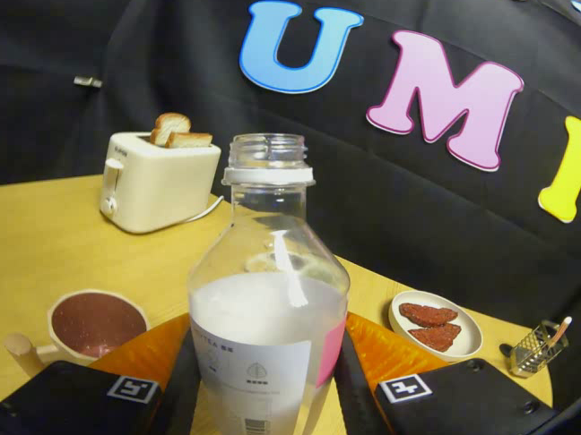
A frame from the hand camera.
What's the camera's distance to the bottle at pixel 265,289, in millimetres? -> The depth is 91 mm.
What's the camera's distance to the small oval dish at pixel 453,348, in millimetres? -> The depth is 371 mm.
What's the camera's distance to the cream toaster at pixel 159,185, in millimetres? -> The depth is 423 mm.
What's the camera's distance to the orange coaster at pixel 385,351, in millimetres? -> The depth is 103 mm.
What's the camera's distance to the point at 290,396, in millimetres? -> The depth is 95 mm.
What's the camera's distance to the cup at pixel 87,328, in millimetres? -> The depth is 165 mm.
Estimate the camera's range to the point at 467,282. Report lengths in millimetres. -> Roughly 624 mm.
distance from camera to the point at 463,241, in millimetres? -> About 606 mm.
